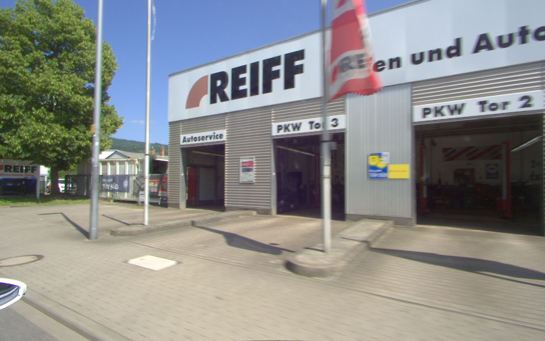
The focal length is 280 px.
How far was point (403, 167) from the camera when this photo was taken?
28.3 ft

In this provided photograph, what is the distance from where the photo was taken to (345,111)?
9661 mm

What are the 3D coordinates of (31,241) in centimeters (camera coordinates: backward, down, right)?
(-642, 145, -556)

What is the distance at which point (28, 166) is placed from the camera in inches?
635

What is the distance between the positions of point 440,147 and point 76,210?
18.9 m

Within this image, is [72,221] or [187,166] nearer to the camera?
[72,221]

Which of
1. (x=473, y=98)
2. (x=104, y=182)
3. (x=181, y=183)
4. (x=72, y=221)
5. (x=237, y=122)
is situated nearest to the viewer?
(x=473, y=98)

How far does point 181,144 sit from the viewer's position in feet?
45.9

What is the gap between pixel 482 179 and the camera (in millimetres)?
15041

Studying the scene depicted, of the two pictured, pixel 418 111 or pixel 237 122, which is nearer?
pixel 418 111

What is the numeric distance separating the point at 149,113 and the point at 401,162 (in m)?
7.58

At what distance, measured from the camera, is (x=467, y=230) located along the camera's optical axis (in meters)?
7.97

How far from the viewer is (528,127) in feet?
46.1

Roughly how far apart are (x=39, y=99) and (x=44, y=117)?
220 cm

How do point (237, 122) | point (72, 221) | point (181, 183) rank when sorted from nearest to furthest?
1. point (72, 221)
2. point (237, 122)
3. point (181, 183)

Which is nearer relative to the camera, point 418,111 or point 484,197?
point 418,111

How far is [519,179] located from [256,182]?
13561 mm

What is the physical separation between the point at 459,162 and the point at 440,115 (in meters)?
9.36

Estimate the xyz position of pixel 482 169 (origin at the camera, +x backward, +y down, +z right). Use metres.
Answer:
(-15.08, -0.34, 11.32)

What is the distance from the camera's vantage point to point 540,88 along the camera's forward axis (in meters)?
7.07

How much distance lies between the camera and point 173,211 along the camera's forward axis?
12.6m

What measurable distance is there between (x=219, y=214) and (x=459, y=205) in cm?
1317

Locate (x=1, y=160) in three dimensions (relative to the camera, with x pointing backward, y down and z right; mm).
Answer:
(-15228, -794, -14809)
